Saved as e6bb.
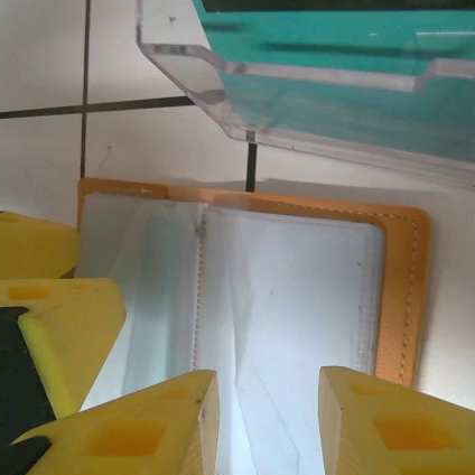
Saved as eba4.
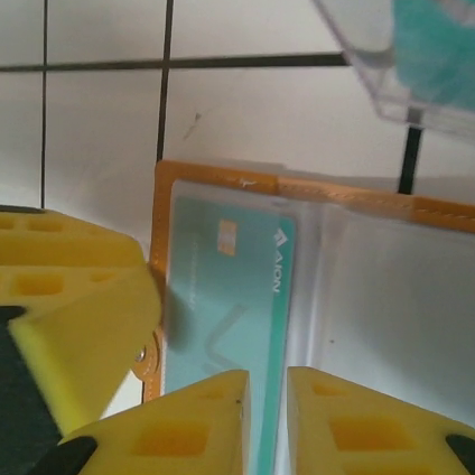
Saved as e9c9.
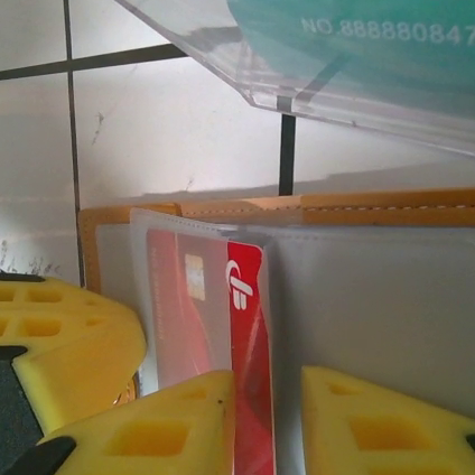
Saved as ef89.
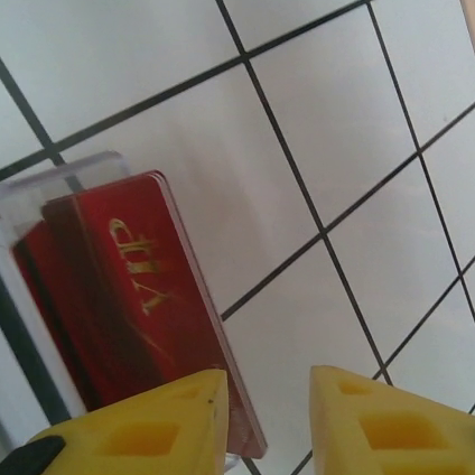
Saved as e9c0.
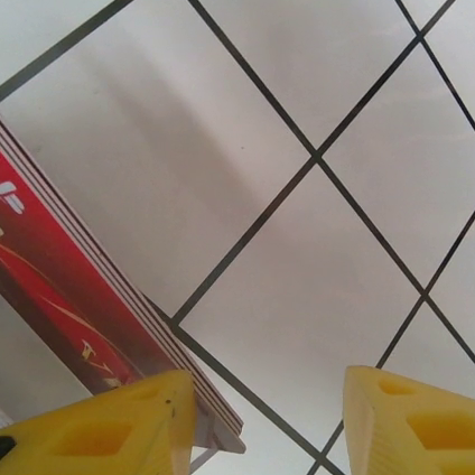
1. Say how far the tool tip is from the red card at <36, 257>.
5.7 cm
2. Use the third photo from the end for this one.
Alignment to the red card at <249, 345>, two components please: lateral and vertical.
left by 0.4 cm / up by 0.8 cm
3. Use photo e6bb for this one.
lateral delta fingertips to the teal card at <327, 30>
right by 1.3 cm
